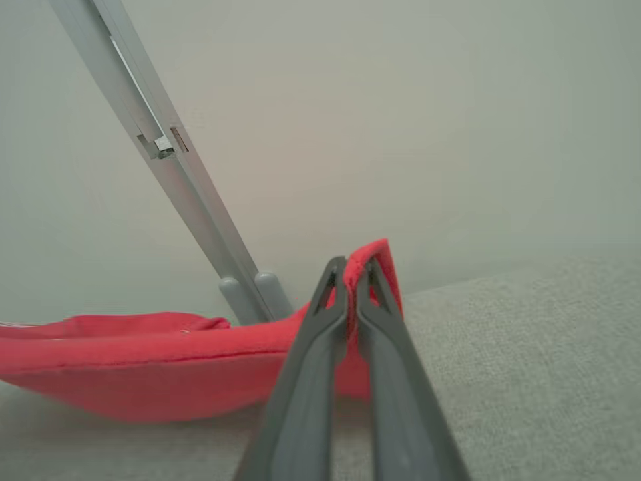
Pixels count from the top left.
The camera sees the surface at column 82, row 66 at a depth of 42 cm.
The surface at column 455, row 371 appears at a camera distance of 22 cm.
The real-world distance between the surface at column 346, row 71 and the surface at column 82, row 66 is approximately 33 cm.
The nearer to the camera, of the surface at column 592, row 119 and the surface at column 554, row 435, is the surface at column 554, row 435.
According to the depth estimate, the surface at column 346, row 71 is 41 cm from the camera.
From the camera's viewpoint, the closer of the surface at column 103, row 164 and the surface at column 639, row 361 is the surface at column 639, row 361.
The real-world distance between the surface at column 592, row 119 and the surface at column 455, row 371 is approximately 45 cm.
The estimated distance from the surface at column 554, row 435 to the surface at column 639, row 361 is 8 cm.
